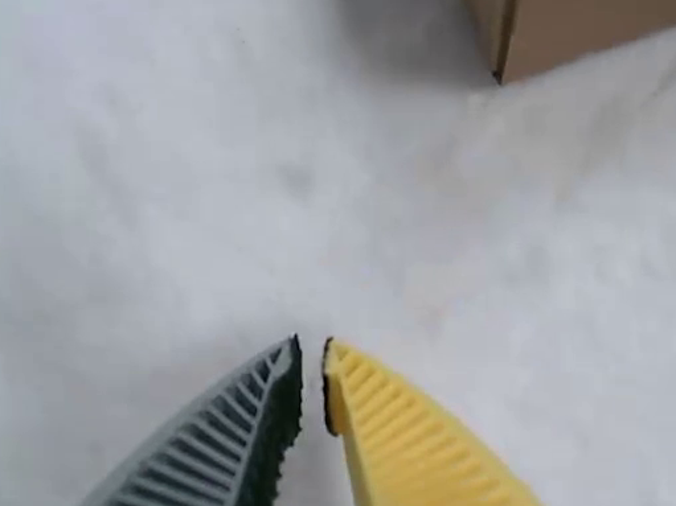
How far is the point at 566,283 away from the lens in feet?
0.47

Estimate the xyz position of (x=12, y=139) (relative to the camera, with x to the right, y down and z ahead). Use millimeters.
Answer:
(-90, -32, 165)

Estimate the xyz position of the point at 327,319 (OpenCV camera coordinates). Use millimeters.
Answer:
(-3, 16, 149)

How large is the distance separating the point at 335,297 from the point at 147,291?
0.163 feet

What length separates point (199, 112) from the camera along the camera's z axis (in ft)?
0.52

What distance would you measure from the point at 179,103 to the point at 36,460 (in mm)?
100

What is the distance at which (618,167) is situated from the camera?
0.14m

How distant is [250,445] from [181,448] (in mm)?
11

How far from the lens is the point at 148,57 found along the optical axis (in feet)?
0.53

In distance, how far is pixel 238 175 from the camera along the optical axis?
0.16m

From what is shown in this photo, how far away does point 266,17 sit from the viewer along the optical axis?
15.8 cm

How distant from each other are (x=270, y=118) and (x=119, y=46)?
4.8 cm

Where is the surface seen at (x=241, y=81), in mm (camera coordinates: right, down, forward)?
(-26, -46, 158)

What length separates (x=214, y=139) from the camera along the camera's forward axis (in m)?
0.16

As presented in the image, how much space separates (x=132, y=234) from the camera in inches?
6.23

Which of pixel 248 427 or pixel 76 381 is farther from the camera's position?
pixel 76 381

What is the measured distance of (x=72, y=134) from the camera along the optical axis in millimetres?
163

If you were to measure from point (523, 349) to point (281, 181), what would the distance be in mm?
72

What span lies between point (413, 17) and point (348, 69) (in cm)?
2.1

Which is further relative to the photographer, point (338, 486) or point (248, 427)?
point (338, 486)
